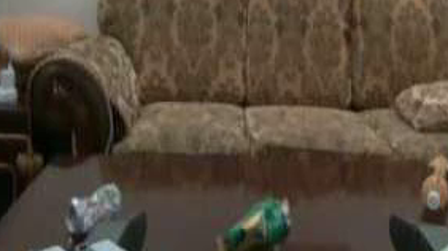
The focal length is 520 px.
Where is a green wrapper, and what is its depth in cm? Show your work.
Location: (262, 226)
Endpoints: (218, 247), (288, 212)
Apparent size = sqrt((288 - 218)^2 + (247 - 212)^2) = 78 px
True size: about 16.5 cm
Distance from the camera = focal length * true size / apparent size = 520 * 16.5 / 78 = 110.0 cm
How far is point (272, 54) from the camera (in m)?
2.595
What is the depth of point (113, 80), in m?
2.169
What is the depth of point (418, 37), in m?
2.600
